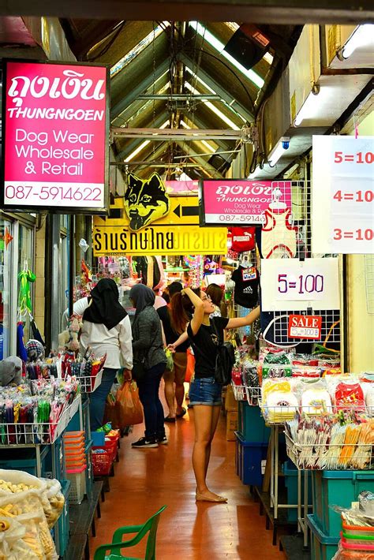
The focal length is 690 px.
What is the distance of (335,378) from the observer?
4266 mm

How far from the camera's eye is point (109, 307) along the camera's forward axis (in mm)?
6621

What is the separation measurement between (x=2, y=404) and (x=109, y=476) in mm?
3345

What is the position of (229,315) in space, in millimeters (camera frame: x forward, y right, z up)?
(10570, 649, -540)

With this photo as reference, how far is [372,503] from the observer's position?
10.2ft

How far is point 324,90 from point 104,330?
325 centimetres

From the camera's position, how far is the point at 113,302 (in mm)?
6613

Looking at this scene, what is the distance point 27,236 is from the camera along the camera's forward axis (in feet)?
23.8

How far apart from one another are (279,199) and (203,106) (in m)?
6.35

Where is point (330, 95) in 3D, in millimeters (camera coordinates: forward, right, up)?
(4699, 984, 1260)

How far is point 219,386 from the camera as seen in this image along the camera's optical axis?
18.9ft

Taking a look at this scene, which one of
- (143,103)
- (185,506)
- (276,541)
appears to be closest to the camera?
(276,541)

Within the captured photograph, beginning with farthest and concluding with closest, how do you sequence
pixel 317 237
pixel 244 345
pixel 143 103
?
pixel 143 103 > pixel 244 345 > pixel 317 237

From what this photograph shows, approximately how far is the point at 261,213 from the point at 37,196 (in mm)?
3058

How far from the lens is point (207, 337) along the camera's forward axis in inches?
231

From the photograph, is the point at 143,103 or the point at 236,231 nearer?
the point at 236,231

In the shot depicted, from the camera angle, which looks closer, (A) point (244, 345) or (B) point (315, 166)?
(B) point (315, 166)

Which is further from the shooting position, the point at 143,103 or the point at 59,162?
the point at 143,103

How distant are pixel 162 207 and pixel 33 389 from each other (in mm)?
4930

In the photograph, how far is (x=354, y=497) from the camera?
338 cm

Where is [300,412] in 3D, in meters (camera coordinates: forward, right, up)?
(3.84, 0.63, -0.74)

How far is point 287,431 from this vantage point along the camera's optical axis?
365cm

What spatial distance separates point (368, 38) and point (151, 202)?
5409 millimetres
